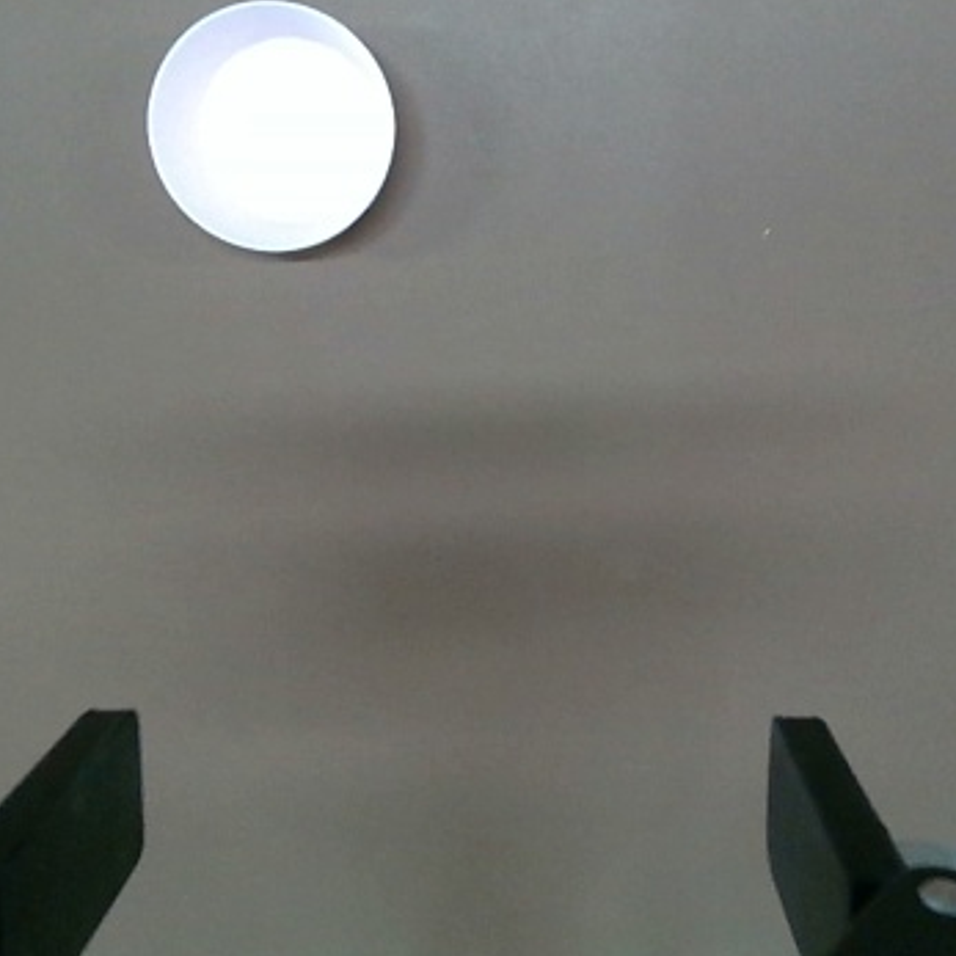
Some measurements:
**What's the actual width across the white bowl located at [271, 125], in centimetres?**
12.0 centimeters.

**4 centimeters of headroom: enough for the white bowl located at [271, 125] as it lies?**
Yes.

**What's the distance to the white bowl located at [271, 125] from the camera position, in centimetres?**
55.0 centimeters.

